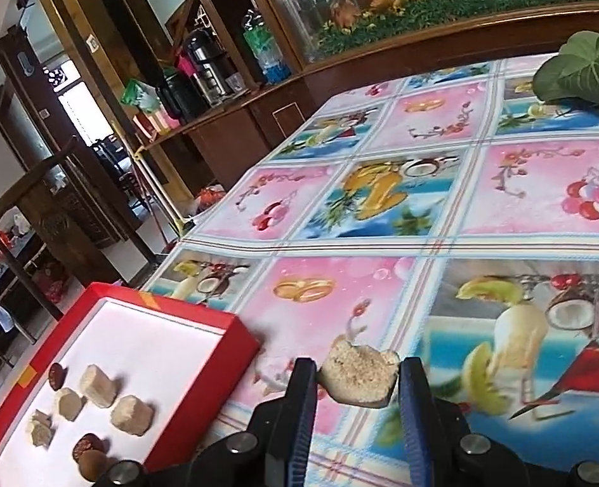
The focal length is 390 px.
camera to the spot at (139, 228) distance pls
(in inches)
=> approx. 139.4 in
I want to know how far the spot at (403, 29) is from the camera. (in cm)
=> approx. 111.6 cm
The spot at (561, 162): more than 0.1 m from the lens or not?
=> yes
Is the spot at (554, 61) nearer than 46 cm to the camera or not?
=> yes
